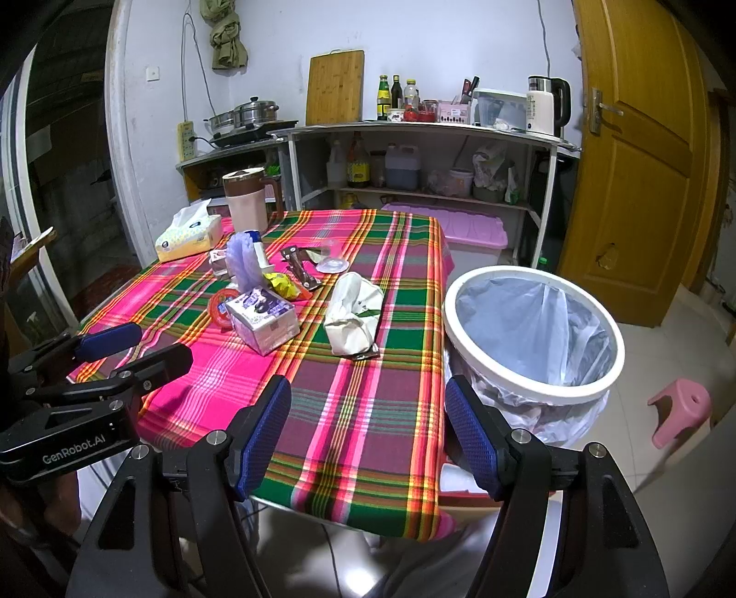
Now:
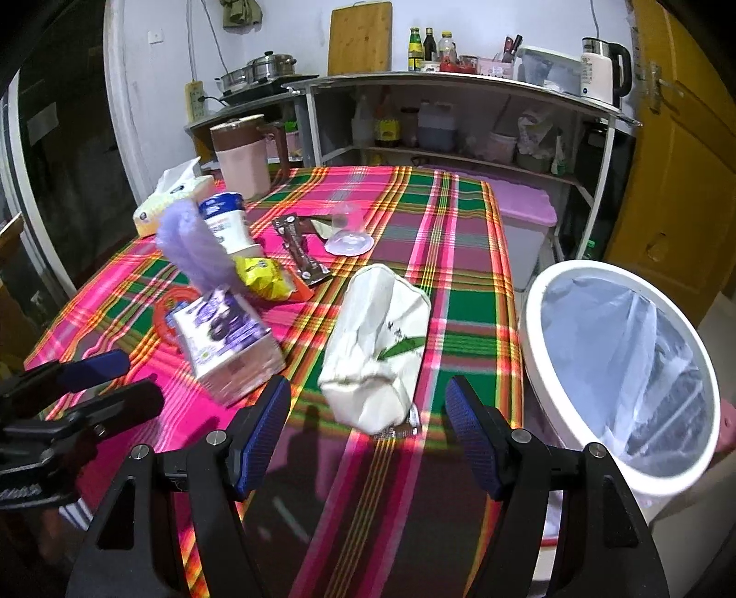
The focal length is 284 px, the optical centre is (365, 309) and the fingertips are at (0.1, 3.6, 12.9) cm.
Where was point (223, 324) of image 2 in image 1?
[264, 305]
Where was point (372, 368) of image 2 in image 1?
[351, 315]
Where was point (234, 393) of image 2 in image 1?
[270, 345]
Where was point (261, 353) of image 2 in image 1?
[288, 320]
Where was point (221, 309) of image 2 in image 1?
[260, 299]
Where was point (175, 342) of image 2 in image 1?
[222, 323]
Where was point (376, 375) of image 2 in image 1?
[353, 318]
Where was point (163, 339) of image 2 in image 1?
[213, 322]
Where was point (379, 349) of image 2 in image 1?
[354, 312]
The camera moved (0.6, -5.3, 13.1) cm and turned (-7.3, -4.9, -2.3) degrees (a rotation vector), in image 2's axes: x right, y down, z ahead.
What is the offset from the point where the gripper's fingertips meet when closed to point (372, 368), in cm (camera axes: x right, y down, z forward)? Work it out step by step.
Match in image 1: (351, 315)
Lens distortion: small
Without the rotation = (351, 315) rotated by (7.3, 4.9, 2.3) degrees = (376, 279)
Parallax in y = 279 − 368 = -89 px
Pixels from centre = 279 − 309 = -30 px
Depth = (focal length × move down − pixels from centre × move ahead) ÷ parallax = (284 × (-5.3) − (-30) × 13.1) ÷ (-89) = (-1505.2 − (-393)) ÷ (-89) = -1112.2 ÷ (-89) = 12.5 cm
Right of the camera = (x − centre x) × depth ÷ focal length = (372 − 365) × 12.5 ÷ 284 = 0.3 cm
Down from the camera = (y − centre y) × depth ÷ focal length = (368 − 309) × 12.5 ÷ 284 = 2.6 cm
From the fingertips = (right, down, depth) − fingertips = (0.3, 2.6, 12.5) − (0.1, 3.6, 12.9) = (0.2, -1.0, -0.4) cm
Between the fingers? maybe
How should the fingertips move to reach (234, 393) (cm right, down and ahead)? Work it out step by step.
Match in image 1: (270, 345)
Lens distortion: too large to triangulate
Depth ≈ 15.2 cm
Right of the camera ≈ -7.9 cm
Down from the camera ≈ 5.1 cm
From the fingertips = (right, down, depth) − fingertips = (-7.9, 5.1, 15.2) − (0.1, 3.6, 12.9) = (-8.0, 1.5, 2.3) cm
Between the fingers? no
